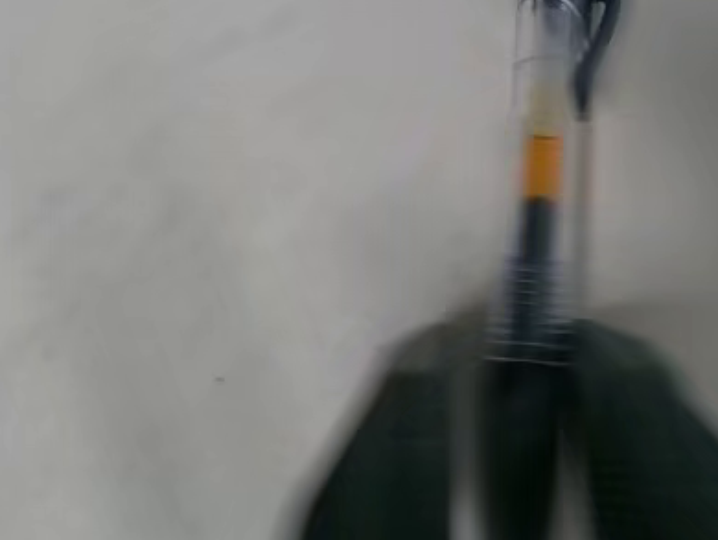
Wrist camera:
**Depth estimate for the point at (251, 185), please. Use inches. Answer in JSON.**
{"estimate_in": 4.7}

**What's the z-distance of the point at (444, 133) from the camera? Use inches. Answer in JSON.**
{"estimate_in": 4.4}

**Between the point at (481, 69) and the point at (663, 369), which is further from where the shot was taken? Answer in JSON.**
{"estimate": "point at (481, 69)"}

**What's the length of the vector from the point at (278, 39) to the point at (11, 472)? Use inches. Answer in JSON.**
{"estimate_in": 3.2}

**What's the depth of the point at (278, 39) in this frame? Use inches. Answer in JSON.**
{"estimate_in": 4.9}

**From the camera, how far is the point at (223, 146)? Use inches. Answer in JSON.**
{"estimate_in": 4.8}

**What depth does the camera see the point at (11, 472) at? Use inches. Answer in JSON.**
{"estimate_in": 4.6}

